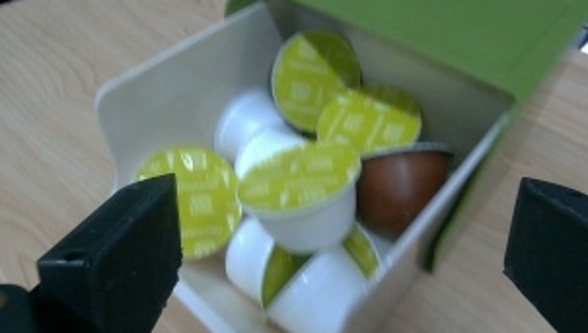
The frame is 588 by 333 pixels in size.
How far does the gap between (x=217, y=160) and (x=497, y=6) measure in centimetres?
15.6

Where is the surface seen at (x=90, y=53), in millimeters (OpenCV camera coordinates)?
(-190, -105, 401)

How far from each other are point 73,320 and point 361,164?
0.138 metres

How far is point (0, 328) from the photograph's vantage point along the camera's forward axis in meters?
0.054

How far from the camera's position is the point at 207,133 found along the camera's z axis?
0.235 meters

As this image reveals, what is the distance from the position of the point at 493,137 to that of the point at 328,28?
0.382ft

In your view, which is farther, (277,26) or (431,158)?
(277,26)

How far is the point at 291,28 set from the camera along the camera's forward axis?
0.240m

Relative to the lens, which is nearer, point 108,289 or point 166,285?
point 108,289

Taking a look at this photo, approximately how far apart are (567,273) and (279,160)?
0.129 m

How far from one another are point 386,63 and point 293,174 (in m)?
0.091

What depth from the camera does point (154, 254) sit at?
8.0 cm

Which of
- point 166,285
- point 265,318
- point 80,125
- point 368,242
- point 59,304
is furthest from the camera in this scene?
point 80,125

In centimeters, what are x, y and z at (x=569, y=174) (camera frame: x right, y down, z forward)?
(19.9, 0.6, 30.1)

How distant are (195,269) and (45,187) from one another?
14.0 cm

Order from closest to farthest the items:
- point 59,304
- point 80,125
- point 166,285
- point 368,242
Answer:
point 59,304, point 166,285, point 368,242, point 80,125

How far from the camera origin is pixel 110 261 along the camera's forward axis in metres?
0.065

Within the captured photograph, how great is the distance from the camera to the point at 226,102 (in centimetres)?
23.5

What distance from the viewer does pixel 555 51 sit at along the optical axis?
0.559 ft

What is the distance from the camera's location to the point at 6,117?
0.335 meters

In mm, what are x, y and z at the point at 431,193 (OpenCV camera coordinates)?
(58, 12, 178)

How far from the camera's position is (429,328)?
22.2cm

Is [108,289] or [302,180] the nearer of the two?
[108,289]
